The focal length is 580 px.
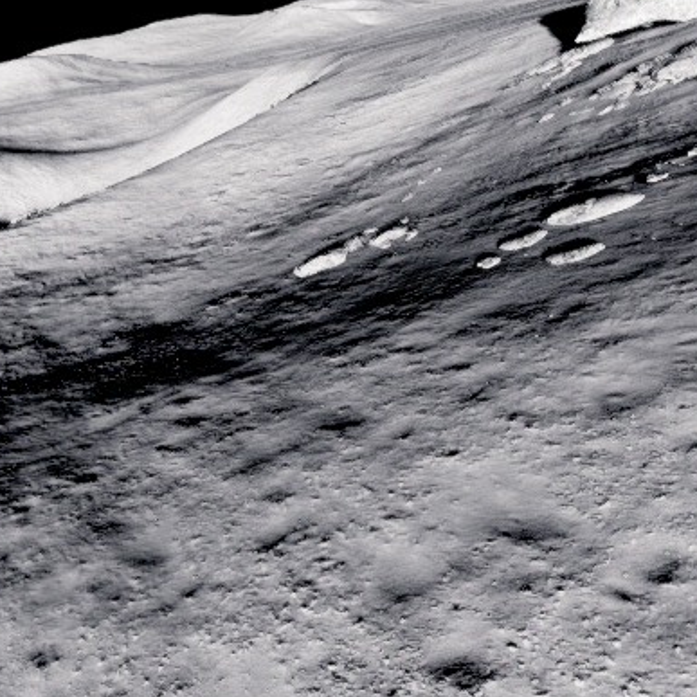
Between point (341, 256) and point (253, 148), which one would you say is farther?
point (253, 148)

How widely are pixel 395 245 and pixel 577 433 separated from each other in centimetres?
1234

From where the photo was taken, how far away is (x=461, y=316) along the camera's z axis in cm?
1293

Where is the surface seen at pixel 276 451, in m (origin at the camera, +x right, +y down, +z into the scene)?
(-1.41, 1.91, 10.70)

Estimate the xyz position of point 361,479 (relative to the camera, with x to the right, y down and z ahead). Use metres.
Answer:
(0.13, 2.07, 9.25)

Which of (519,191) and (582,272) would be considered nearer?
(582,272)

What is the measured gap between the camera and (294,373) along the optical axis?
13.3m

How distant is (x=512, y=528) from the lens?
7.66 meters

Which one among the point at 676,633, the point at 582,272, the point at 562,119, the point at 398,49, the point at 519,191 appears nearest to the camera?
the point at 676,633

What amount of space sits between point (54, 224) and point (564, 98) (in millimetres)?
36828

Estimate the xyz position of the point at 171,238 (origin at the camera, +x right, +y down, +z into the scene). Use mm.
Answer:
(-11571, -7148, 35910)

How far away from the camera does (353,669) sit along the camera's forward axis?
21.8ft

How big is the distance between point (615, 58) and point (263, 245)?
19633 millimetres

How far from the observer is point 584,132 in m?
23.0

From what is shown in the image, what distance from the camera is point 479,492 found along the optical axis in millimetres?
8314

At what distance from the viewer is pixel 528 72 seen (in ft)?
117

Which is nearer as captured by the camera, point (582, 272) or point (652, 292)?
point (652, 292)

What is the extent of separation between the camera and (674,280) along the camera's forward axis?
11.2m

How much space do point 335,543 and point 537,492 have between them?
2.78 m

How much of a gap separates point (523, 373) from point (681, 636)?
15.8 feet

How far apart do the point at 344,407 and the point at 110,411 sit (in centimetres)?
739

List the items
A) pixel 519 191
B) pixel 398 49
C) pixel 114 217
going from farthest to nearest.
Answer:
1. pixel 398 49
2. pixel 114 217
3. pixel 519 191

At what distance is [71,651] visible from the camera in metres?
7.86
